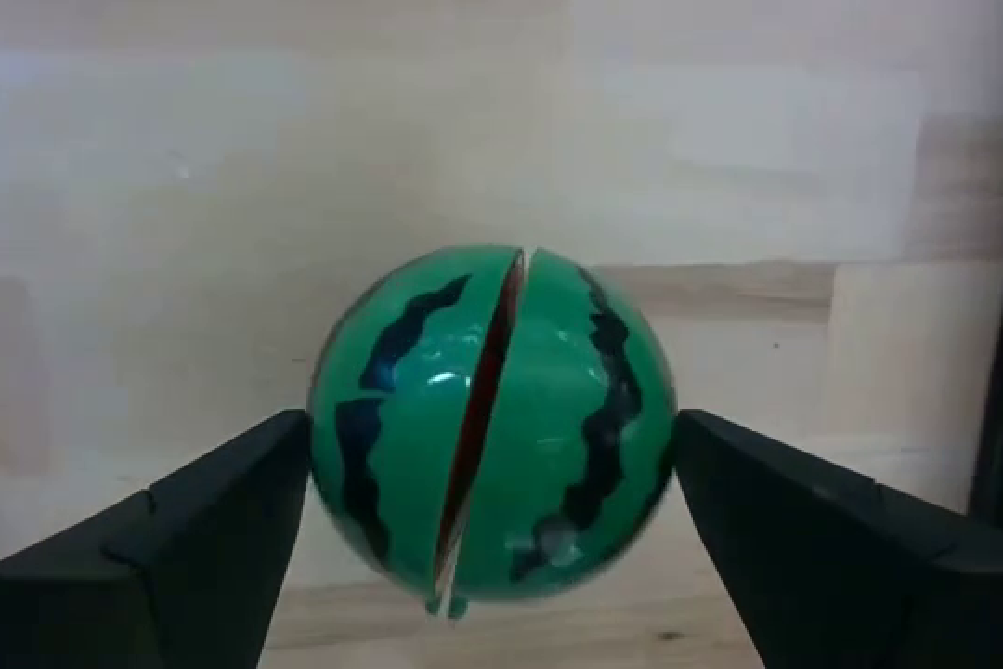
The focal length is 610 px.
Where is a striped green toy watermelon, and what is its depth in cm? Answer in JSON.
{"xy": [493, 428], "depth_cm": 8.3}
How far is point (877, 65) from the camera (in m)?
0.134
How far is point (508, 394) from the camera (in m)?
0.083
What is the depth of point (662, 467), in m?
0.091
